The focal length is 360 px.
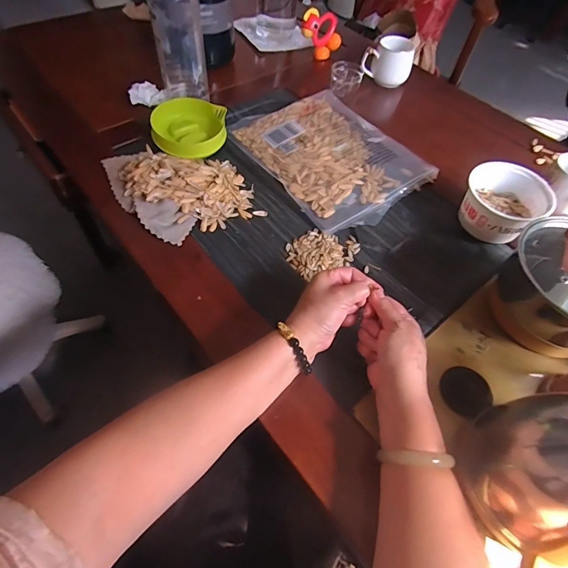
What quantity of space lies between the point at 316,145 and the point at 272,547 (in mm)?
585

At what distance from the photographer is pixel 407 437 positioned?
32.9 cm

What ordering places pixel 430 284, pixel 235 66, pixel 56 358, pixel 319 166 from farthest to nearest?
pixel 56 358 > pixel 235 66 > pixel 319 166 > pixel 430 284

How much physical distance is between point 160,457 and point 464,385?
0.332 metres

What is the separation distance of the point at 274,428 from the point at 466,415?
215 millimetres

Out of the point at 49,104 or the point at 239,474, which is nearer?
the point at 239,474

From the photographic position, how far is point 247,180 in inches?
23.97

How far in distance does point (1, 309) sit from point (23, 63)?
0.545 m

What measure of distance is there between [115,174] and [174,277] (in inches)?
8.98

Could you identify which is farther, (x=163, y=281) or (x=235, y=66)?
(x=235, y=66)

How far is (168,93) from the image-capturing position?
671 mm

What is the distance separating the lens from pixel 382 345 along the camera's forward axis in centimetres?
37.8

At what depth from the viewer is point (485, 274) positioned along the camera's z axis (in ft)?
1.717

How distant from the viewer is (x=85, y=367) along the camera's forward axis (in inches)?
45.01

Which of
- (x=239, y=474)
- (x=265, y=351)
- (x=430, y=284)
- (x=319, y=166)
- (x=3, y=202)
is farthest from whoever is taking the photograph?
(x=3, y=202)

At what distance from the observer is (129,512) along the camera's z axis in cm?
27.9

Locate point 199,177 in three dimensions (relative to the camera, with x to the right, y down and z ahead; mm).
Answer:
(-130, -164, 557)

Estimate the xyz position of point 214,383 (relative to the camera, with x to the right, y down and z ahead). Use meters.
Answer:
(-0.064, 0.092, 0.334)

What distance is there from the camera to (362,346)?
1.343ft

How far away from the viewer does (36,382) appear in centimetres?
109.4

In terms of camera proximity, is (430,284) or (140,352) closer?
(430,284)

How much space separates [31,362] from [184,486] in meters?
0.768

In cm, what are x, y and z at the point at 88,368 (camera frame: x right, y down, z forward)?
(-62.0, 26.9, 114.5)
